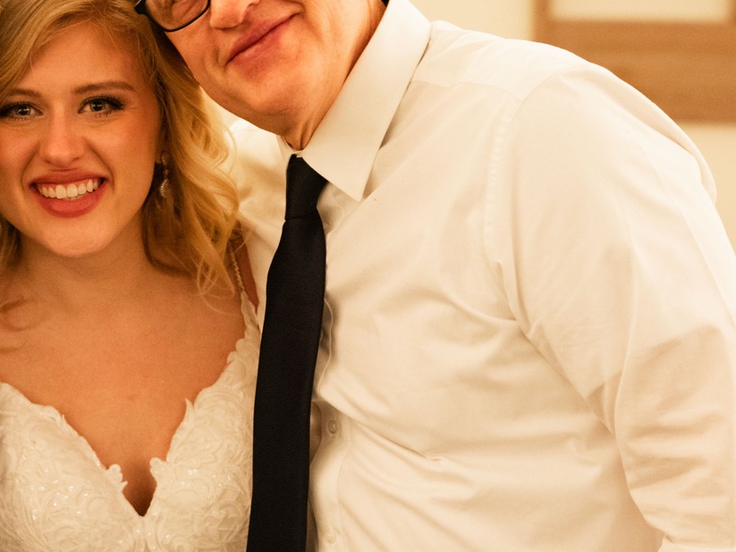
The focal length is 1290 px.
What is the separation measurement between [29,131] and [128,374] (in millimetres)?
365

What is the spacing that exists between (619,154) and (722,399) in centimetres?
26

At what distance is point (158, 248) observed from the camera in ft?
6.16

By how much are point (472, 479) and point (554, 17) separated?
2837 mm

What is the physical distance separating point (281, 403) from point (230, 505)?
271 mm

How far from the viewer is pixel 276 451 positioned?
1477mm

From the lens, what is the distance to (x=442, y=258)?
1.39m

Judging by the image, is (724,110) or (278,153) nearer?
(278,153)

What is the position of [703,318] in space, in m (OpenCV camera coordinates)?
(0.31, 0.04, 1.23)

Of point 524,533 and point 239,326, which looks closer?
point 524,533

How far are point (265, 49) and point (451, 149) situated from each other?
0.25 m

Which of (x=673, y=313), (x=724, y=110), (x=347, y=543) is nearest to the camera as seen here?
(x=673, y=313)

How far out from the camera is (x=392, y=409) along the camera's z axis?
55.7 inches

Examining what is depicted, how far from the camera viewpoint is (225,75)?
149 cm

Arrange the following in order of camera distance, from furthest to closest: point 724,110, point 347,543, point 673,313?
point 724,110 → point 347,543 → point 673,313

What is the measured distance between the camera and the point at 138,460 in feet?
5.66

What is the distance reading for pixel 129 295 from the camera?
1848 mm

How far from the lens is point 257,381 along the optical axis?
5.31ft

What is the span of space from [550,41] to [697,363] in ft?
9.48

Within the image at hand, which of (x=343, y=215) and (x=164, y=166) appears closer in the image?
(x=343, y=215)

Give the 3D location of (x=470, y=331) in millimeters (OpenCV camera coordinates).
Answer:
(109, 59, 1382)

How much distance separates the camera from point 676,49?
13.0 ft

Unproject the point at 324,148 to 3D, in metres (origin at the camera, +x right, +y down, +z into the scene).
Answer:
(-0.05, -0.15, 1.49)
